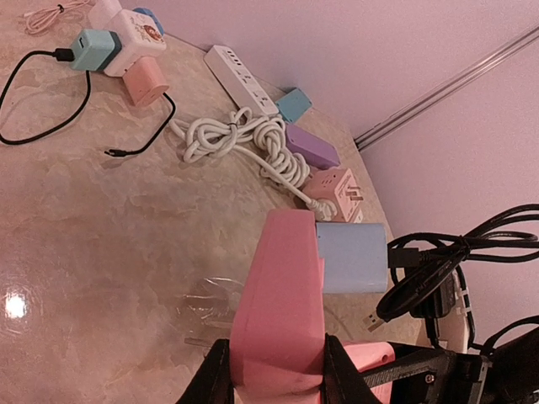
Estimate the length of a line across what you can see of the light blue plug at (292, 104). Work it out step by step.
True size: about 5.0 cm
Endpoints: (284, 96), (302, 114)
Size in the image = sqrt((302 - 284)^2 + (114 - 96)^2) = 25 px
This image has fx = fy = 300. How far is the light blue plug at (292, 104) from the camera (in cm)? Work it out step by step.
Depth = focal length * true size / size in the image = 300 * 5.0 / 25 = 60.0 cm
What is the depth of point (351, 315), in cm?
43.1
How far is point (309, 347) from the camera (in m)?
0.081
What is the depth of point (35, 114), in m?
0.215
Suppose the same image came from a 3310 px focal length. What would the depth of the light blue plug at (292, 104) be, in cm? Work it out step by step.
Depth = focal length * true size / size in the image = 3310 * 5.0 / 25 = 662.0 cm
